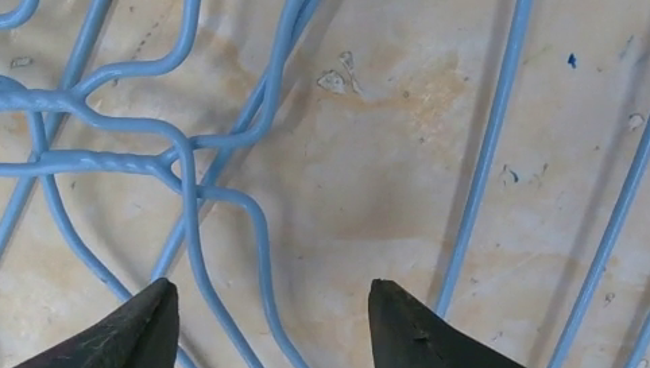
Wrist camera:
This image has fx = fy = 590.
Query: Identify the one closer to the camera: the spot at pixel (409, 344) or the spot at pixel (39, 179).
Result: The spot at pixel (409, 344), it seems.
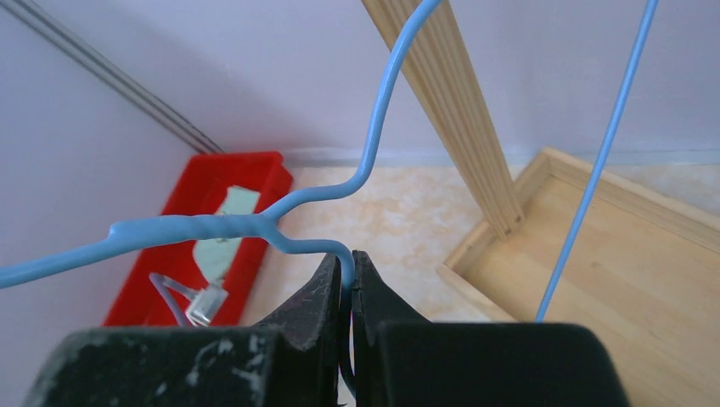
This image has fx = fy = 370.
Query: Identify the one closer to the camera: the spot at pixel (682, 318) or the spot at pixel (65, 113).
Result: The spot at pixel (682, 318), it seems.
